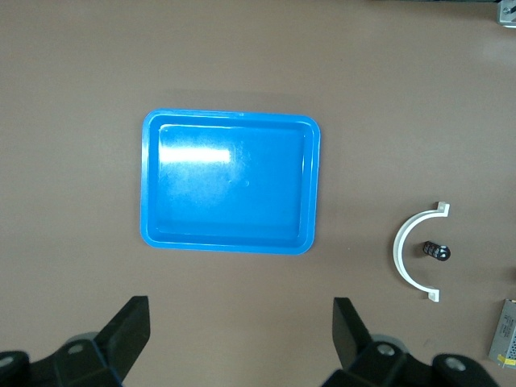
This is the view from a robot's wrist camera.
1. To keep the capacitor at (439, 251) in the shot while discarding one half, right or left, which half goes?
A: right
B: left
B: left
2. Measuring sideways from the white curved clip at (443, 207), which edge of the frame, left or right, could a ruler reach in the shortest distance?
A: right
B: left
A: right
